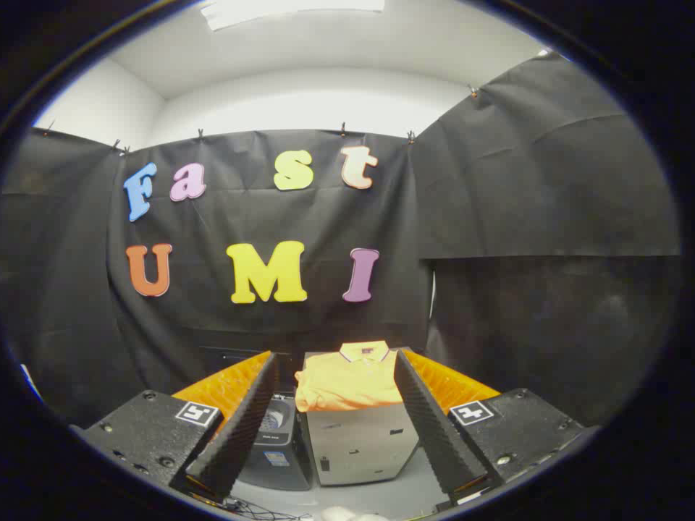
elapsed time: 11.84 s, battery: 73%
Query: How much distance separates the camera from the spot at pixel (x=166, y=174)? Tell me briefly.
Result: Somewhere near 88.0 cm.
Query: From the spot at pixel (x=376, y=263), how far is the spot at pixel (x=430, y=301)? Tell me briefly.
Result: It comes to 33.7 cm.
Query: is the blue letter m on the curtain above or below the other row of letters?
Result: below, but the m is yellow, not blue
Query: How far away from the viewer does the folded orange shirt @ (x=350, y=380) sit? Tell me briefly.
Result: Around 55.4 cm.
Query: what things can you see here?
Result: there's a gripper with two fingers, an orange shirt, a pale box, a dark bin-like object, black curtains, clips and colorful letters.
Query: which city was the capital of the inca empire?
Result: cusco
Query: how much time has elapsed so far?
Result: 11.84 seconds have elapsed.
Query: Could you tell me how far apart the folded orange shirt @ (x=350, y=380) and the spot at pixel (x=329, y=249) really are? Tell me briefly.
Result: I'd say 68.0 cm.
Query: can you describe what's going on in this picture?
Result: a two-fingered gripper is pointing at a pale box with an orange collared shirt laid on top, next to a dark bin-like object. behind it, black curtains cover the walls, with colorful letters spelling "fast umi" on them.
